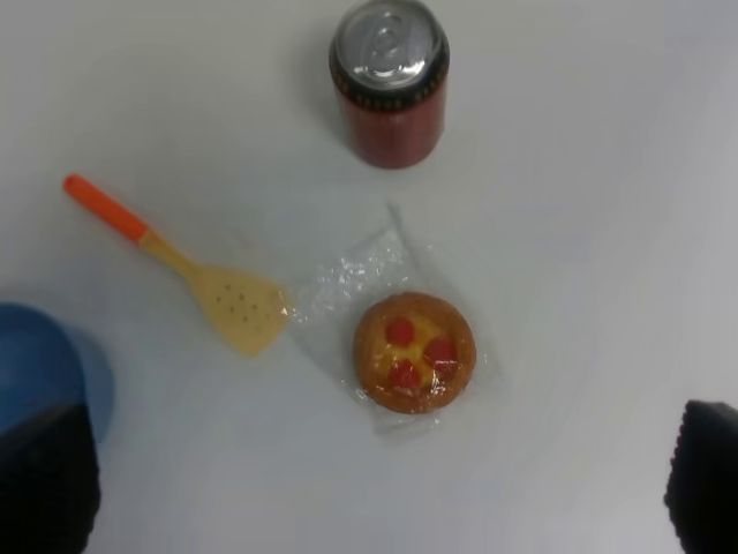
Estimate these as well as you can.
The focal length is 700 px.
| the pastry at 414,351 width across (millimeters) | 71 |
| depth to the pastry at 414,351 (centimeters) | 41.1 |
